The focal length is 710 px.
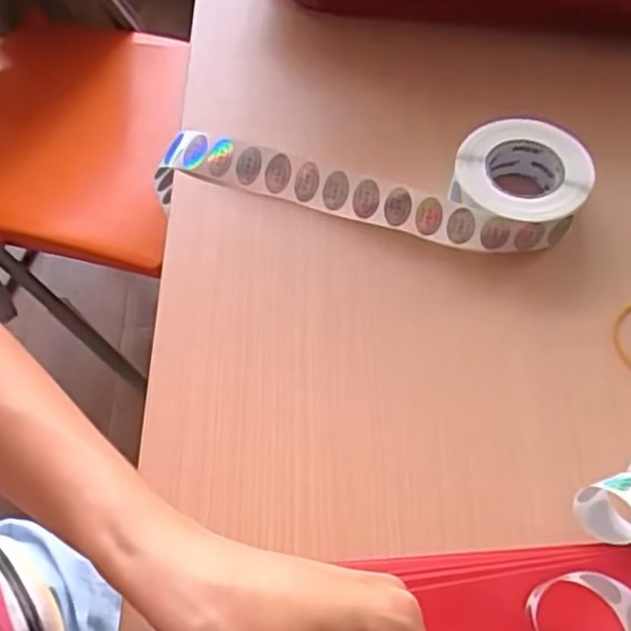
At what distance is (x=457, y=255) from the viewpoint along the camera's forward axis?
1.342 feet

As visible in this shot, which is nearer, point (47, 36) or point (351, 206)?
point (351, 206)

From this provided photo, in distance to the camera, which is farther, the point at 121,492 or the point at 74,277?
the point at 74,277

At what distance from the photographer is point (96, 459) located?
25.6 cm

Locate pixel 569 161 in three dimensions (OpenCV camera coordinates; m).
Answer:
(0.142, -0.085, 0.409)

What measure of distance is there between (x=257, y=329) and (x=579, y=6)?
11.81 inches

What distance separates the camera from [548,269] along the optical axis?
0.397 metres

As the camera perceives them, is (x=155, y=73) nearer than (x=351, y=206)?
No

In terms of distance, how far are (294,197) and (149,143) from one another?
0.512 meters

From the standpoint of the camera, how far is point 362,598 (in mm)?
216

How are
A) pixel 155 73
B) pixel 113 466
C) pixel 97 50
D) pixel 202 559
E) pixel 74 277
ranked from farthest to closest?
pixel 74 277
pixel 97 50
pixel 155 73
pixel 113 466
pixel 202 559

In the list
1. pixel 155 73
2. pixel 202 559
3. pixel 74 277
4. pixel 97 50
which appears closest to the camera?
pixel 202 559

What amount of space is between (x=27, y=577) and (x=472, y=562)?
0.311m

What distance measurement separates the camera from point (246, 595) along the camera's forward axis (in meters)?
0.214

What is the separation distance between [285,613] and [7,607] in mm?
302

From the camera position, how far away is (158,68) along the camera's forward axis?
2.997ft

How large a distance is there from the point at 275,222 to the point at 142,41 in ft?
2.126

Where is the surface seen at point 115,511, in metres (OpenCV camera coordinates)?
(-0.069, 0.068, 0.238)

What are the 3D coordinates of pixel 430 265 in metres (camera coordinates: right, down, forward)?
(0.066, -0.028, 0.412)

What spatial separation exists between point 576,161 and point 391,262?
0.378 feet

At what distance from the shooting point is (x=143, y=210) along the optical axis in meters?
0.847

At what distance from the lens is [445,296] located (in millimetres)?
412

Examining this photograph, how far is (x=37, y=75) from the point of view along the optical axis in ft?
3.377
